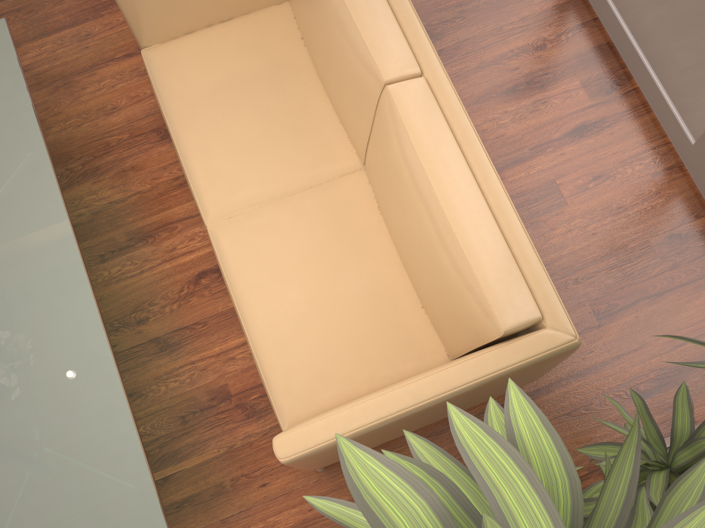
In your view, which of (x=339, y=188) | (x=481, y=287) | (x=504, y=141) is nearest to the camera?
(x=481, y=287)

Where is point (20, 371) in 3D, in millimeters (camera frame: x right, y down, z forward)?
(-1013, 327, 2008)

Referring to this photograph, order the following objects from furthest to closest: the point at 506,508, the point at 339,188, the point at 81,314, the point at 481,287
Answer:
the point at 339,188, the point at 81,314, the point at 481,287, the point at 506,508

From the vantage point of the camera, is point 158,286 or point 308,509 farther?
point 158,286

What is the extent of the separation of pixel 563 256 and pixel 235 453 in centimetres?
149

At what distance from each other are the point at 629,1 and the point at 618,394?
1.55m

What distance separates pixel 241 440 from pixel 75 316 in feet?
2.56

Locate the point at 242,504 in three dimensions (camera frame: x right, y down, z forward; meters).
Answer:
(-0.41, 0.89, 2.38)

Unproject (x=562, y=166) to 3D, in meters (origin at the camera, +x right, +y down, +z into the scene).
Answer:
(0.86, -0.40, 2.79)

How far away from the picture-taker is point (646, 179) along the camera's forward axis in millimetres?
2753

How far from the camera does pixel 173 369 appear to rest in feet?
8.41

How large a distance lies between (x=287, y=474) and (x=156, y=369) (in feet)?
2.15

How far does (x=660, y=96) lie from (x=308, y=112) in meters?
1.43

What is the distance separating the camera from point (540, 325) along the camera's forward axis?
178 cm

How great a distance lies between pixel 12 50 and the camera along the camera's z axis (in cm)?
239

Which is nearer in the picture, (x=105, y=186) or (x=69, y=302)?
(x=69, y=302)

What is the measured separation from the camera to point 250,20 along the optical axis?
8.50 ft

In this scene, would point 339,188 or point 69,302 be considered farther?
point 339,188

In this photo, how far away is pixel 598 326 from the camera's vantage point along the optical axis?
2.55 m

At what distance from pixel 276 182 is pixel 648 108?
1623 mm

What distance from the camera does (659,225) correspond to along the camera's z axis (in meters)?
2.68

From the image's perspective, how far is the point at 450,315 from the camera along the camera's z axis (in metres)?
1.96

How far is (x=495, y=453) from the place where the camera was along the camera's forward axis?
707 mm
